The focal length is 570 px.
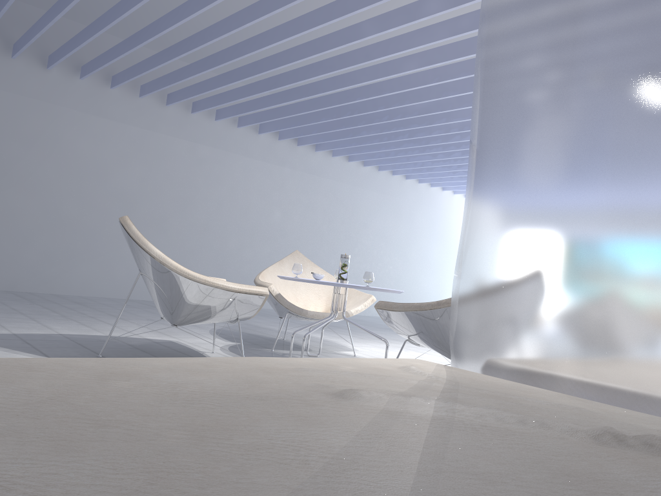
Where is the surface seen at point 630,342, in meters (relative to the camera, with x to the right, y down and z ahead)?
(0.60, 0.19, 1.15)

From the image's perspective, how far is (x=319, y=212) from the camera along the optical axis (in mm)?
8911

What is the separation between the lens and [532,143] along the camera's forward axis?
1.37 meters

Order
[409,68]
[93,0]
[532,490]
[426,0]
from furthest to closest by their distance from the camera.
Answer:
[93,0]
[409,68]
[426,0]
[532,490]

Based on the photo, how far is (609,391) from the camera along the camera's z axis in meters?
1.18

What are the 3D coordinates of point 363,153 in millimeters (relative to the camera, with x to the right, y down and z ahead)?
(485, -1406, 8512)

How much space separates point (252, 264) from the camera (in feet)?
26.7

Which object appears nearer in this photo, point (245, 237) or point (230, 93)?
point (230, 93)

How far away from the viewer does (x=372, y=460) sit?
1.70ft

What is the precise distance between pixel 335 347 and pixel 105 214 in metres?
3.63

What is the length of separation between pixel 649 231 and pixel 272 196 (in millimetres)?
7380

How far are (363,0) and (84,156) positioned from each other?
13.3ft

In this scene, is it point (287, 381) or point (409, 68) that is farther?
point (409, 68)

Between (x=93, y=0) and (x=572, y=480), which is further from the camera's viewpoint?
(x=93, y=0)

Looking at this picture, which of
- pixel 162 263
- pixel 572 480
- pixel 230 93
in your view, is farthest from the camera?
pixel 230 93

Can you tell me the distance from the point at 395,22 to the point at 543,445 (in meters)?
4.09

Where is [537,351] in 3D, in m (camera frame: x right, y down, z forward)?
(0.46, 0.23, 1.26)

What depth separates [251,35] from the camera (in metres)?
6.26

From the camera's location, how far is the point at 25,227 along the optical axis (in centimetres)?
622

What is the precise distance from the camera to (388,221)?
32.6 feet

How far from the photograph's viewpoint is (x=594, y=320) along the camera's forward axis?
1202 mm

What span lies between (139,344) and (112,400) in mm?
3155

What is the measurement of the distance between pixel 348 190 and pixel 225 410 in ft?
28.7
